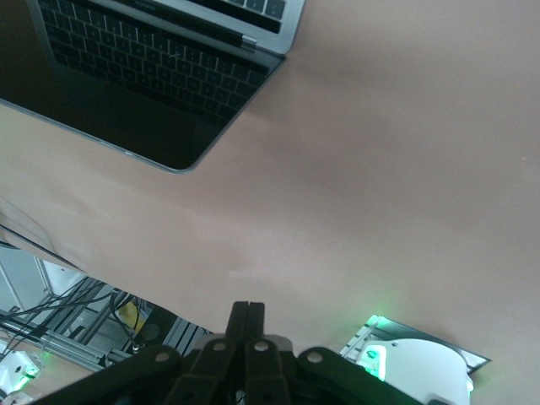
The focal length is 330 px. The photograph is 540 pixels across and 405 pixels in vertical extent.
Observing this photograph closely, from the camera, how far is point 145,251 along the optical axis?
594mm

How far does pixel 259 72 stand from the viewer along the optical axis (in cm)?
28.3

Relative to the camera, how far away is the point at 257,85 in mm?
263

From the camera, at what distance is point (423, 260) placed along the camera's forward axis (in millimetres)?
430

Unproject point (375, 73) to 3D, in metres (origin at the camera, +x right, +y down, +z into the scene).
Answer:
(0.099, -0.125, 0.311)

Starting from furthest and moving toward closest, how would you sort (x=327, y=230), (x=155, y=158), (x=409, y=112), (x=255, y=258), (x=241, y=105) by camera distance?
(x=255, y=258) > (x=327, y=230) > (x=409, y=112) > (x=241, y=105) > (x=155, y=158)

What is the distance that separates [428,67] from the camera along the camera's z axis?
0.972ft

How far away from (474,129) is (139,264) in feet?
1.91

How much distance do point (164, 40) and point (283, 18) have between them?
0.11 metres

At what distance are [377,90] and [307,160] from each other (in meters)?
0.11

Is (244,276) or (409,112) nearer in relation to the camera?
(409,112)

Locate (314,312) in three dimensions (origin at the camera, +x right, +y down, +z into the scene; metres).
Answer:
(0.073, 0.189, 0.566)

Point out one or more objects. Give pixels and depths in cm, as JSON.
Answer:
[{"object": "green light", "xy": [372, 357], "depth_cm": 55.6}]

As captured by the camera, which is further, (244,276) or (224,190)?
(244,276)

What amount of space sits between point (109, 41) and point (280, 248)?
1.102 feet

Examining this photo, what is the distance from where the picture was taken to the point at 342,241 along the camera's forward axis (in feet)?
1.48

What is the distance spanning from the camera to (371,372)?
1.774ft

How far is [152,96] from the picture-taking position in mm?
226
